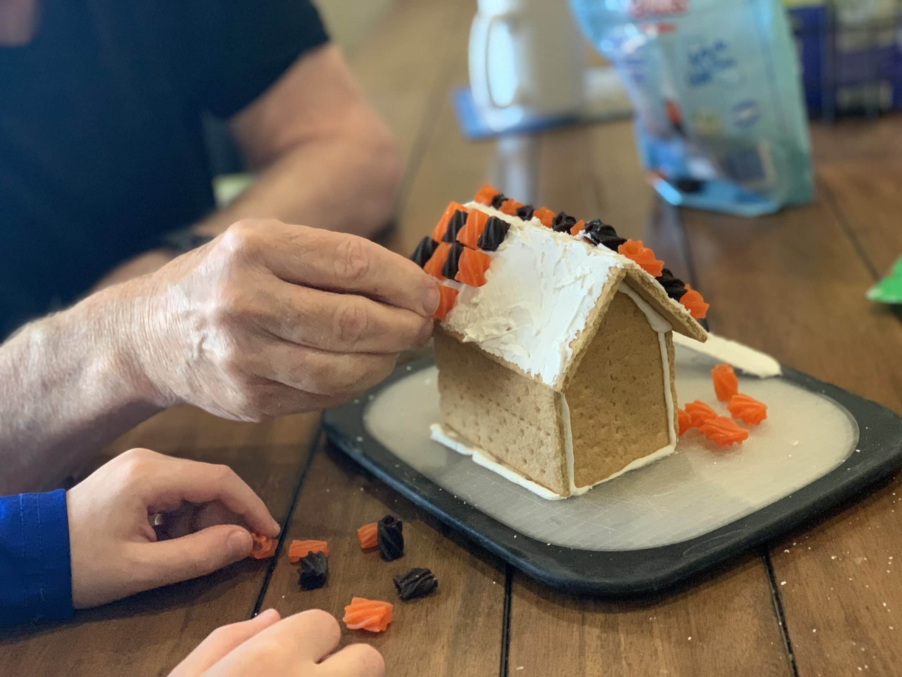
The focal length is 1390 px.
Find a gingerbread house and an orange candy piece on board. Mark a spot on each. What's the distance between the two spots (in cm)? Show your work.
Gingerbread house: pixel (553, 343), depth ~ 65.5 cm
Orange candy piece on board: pixel (723, 431), depth ~ 70.5 cm
Difference across the image ~ 10.1 cm
Depth difference = 70.5 - 65.5 = 5.0 cm
Distance = sqrt(difference across the image**2 + depth difference**2) = sqrt(10.1**2 + 5.0**2) = 11.3 cm
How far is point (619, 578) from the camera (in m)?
0.611
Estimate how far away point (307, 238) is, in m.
0.664
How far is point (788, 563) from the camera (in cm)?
62.4
